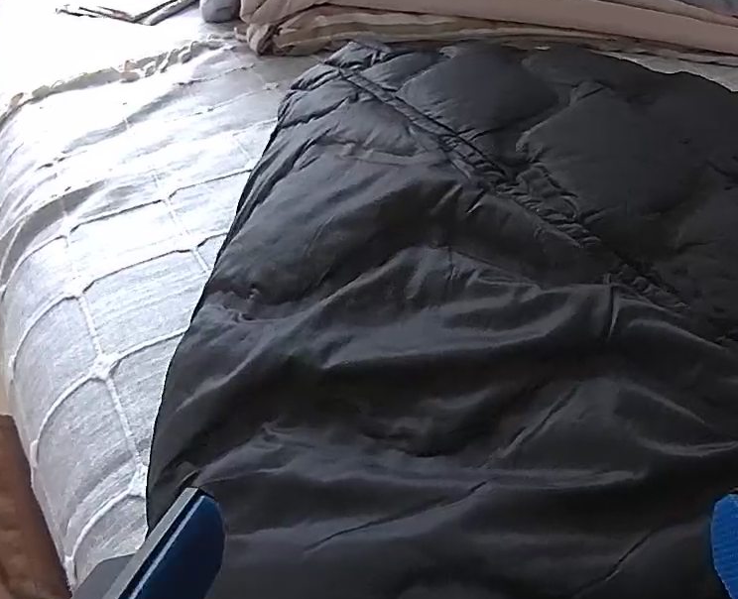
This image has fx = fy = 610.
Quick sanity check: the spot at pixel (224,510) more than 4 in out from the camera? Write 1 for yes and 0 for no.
1
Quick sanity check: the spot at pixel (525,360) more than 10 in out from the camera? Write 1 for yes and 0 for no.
0
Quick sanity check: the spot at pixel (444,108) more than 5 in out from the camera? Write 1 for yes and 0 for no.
1
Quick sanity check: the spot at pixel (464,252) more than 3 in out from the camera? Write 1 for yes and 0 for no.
1
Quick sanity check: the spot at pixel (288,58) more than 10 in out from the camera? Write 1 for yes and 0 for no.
1
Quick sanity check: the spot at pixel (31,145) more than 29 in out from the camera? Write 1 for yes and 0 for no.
0
